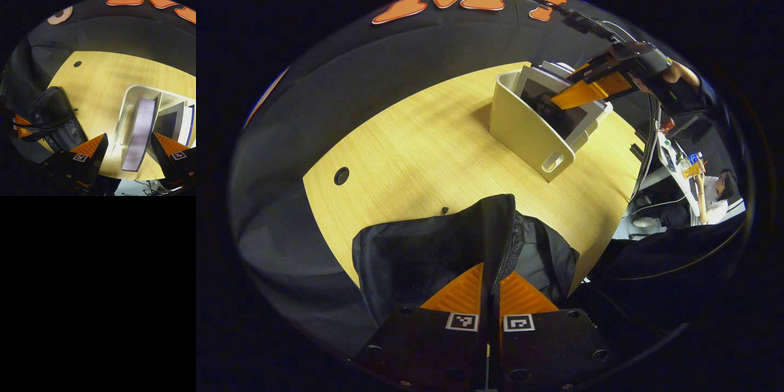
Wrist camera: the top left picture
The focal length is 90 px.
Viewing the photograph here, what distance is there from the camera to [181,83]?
29.4 centimetres

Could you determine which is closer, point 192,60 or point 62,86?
point 192,60

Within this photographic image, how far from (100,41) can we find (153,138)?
50.2cm

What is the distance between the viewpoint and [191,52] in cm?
13.8

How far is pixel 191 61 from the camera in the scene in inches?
6.79

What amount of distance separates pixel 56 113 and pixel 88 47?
46.0 cm

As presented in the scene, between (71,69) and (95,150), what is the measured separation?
0.533 meters

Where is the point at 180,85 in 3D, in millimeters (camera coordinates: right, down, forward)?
(413, -85, 293)

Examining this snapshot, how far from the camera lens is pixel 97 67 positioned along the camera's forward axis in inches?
18.08

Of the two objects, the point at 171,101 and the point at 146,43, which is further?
the point at 146,43

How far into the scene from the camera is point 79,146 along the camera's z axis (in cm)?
10.6

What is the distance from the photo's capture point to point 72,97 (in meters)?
0.437

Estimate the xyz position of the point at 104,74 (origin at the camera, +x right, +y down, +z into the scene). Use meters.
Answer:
(0.030, -0.136, 0.430)

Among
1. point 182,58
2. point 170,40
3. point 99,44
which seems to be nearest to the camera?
point 170,40

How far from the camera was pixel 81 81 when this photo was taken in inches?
17.96

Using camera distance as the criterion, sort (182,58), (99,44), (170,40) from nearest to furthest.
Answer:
(170,40) → (182,58) → (99,44)

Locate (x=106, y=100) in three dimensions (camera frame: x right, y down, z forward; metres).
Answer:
(0.037, 0.014, 0.378)

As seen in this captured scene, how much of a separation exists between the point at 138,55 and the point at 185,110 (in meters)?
0.408

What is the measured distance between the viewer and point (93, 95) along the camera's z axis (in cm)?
40.4

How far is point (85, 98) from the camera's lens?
1.355 ft

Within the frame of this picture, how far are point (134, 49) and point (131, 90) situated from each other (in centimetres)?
30.3

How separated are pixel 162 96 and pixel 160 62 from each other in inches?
12.32
